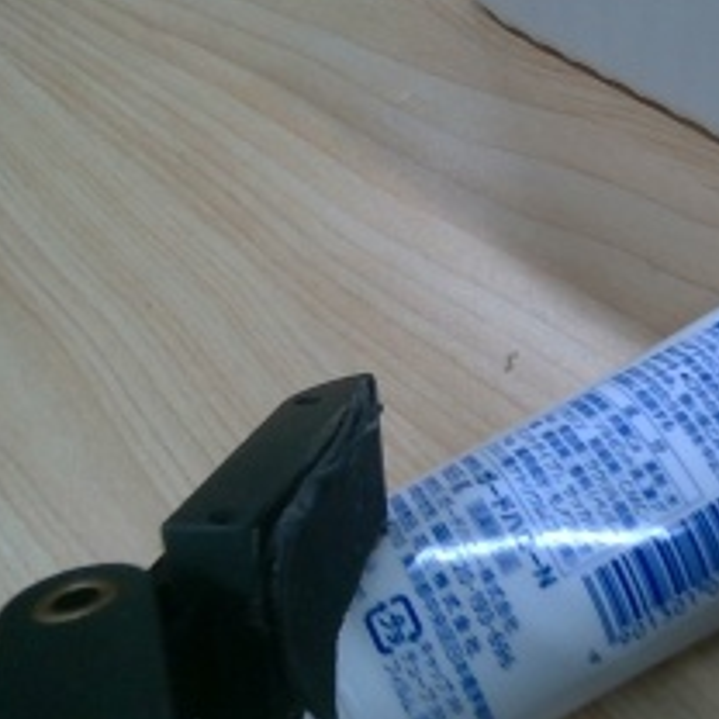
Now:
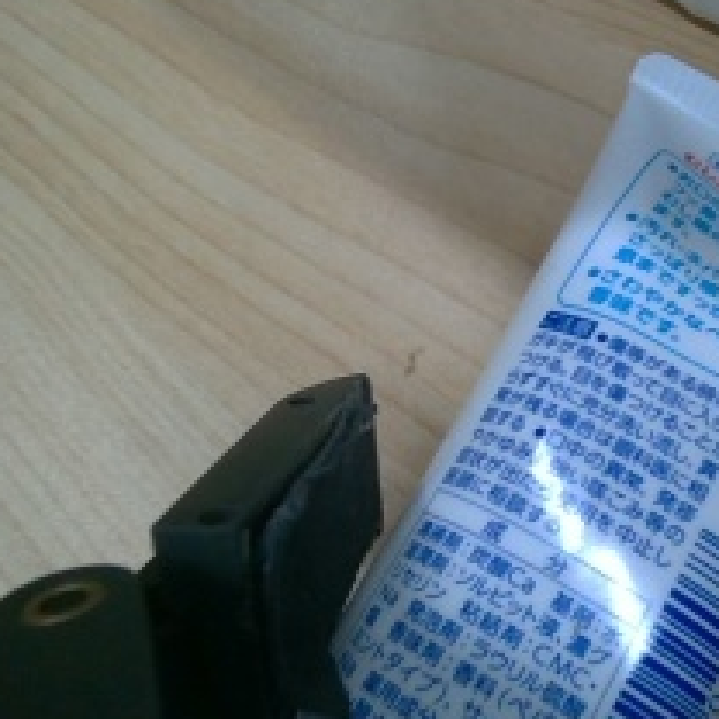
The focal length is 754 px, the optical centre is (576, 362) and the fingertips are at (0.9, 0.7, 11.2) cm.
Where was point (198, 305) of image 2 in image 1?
[353, 321]
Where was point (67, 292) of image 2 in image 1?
[258, 309]
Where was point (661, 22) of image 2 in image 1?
[691, 141]
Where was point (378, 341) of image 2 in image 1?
[484, 348]
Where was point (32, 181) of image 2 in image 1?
[236, 235]
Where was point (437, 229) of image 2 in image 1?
[529, 273]
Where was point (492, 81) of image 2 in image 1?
[569, 176]
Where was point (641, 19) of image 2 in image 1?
[676, 138]
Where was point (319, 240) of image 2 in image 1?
[442, 278]
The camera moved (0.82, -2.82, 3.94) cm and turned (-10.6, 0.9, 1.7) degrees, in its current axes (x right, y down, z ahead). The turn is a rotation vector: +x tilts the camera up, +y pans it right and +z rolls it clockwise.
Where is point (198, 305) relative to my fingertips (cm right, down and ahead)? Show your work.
Same point in image 1: (353, 321)
Lens distortion: small
With the camera's turn undone = (353, 321) rotated by (10.6, -0.9, -1.7) degrees = (331, 185)
Disparity in x = 331 - 198 = 133 px
Pixels from centre = 331 - 576 = -245 px
Depth = (focal length * move right - pixels from centre * move ahead) / disparity = (754 * 0.82 - (-245) * 3.94) / 133 = (618.28 - (-965.3)) / 133 = 1583.58 / 133 = 11.9 cm
Right of the camera = (x - centre x) * depth / focal length = (198 - 576) * 11.9 / 754 = -6.0 cm
Down from the camera = (y - centre y) * depth / focal length = (305 - 362) * 11.9 / 754 = -0.9 cm
From the fingertips = (right, down, depth) - fingertips = (-6.0, -0.9, 11.9) - (0.9, 0.7, 11.2) = (-6.9, -1.6, 0.7) cm
Would the fingertips close on that exact spot? no
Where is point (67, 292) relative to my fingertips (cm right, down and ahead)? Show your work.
Same point in image 1: (258, 309)
Lens distortion: small
With the camera's turn undone = (258, 309) rotated by (10.6, -0.9, -1.7) degrees = (231, 175)
Disparity in x = 231 - 67 = 164 px
Pixels from centre = 231 - 576 = -345 px
Depth = (focal length * move right - pixels from centre * move ahead) / disparity = (754 * 0.82 - (-345) * 3.94) / 164 = (618.28 - (-1359.3)) / 164 = 1977.58 / 164 = 12.1 cm
Right of the camera = (x - centre x) * depth / focal length = (67 - 576) * 12.1 / 754 = -8.2 cm
Down from the camera = (y - centre y) * depth / focal length = (292 - 362) * 12.1 / 754 = -1.1 cm
From the fingertips = (right, down, depth) - fingertips = (-8.2, -1.1, 12.1) - (0.9, 0.7, 11.2) = (-9.1, -1.8, 0.9) cm
Would the fingertips close on that exact spot? no
